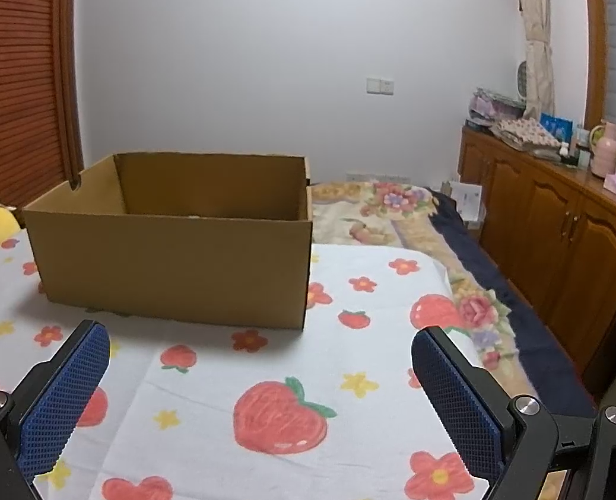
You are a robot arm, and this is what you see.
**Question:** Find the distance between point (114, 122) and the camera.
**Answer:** I'd say 202.8 cm.

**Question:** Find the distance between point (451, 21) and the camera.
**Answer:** I'd say 180.8 cm.

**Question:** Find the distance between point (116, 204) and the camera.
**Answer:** I'd say 50.2 cm.

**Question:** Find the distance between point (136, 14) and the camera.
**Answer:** I'd say 169.9 cm.

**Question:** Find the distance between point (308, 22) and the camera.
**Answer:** I'd say 181.3 cm.

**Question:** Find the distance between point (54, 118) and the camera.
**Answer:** I'd say 105.3 cm.

